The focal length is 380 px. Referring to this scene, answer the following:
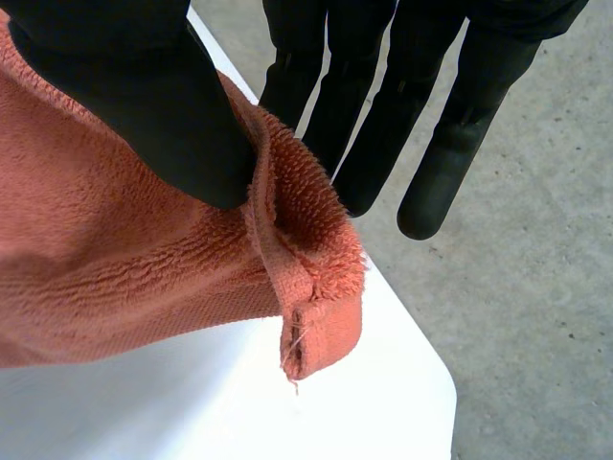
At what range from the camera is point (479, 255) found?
0.636m

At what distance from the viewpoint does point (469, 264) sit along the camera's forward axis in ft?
2.120

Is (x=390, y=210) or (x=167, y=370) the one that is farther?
(x=390, y=210)

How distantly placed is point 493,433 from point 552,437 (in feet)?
0.304

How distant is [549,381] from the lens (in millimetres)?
635

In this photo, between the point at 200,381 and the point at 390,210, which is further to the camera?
the point at 390,210

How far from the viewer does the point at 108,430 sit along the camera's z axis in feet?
0.813

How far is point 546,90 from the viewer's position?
1.781 feet

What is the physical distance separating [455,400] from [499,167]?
406 millimetres

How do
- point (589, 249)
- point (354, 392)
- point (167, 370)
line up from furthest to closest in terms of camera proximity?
point (589, 249)
point (354, 392)
point (167, 370)

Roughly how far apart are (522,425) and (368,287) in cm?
38.0

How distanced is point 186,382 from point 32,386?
10.8 centimetres

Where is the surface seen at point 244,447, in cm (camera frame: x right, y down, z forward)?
(-4.9, 18.4, 31.2)

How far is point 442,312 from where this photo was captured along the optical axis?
687 millimetres

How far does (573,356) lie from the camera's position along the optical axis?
0.609m

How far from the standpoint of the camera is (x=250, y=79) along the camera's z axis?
0.741 metres

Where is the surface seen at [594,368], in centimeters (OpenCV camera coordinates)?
(46.7, 22.7, 60.0)

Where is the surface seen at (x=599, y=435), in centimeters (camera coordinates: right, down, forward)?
(49.0, 34.6, 62.1)

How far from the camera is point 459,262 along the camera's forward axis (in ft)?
2.141

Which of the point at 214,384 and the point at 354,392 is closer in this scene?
the point at 214,384

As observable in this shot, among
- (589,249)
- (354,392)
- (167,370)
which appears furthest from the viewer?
(589,249)

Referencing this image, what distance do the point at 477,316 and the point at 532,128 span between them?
0.323 meters

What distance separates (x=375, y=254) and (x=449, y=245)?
0.133 m
